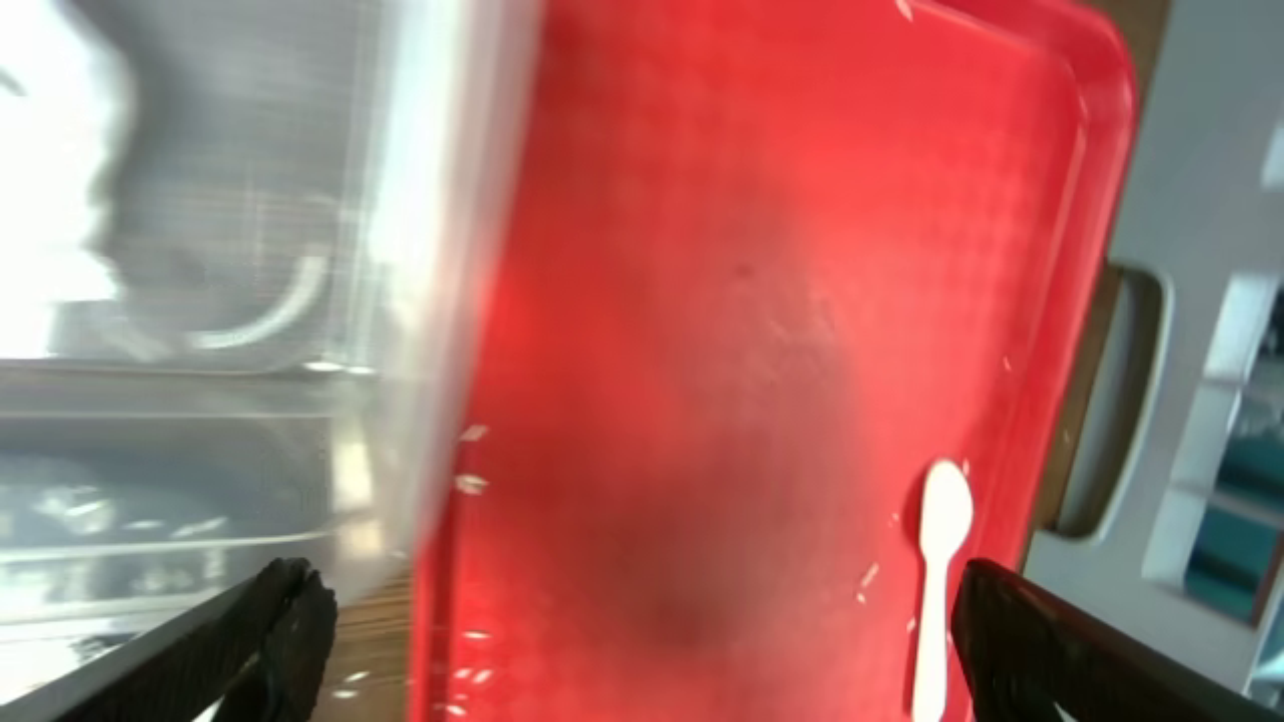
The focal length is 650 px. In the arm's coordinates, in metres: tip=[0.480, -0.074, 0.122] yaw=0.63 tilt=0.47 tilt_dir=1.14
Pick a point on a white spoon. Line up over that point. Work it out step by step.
White spoon: at (947, 494)
Spot straight below the gripper: (477, 383)
Gap right in the image ≈ 0.217 m
Gap up in the image ≈ -0.077 m
Image right, in the arm's axes = (cos(yaw), sin(yaw)) = (cos(0.63), sin(0.63)) = (0.808, 0.589)
Image up, in the arm's axes = (-sin(yaw), cos(yaw)) = (-0.589, 0.808)
Move = gap right × image right + gap up × image up = 0.217 × (0.808, 0.589) + (-0.077) × (-0.589, 0.808) = (0.221, 0.066) m
Target = tip + move = (0.480, -0.074) + (0.221, 0.066) = (0.701, -0.008) m
Length of the move = √(0.221² + 0.066²) = 0.231 m
Lined up before the move (within 0.02 m)? 0.231 ≥ 0.02, so no
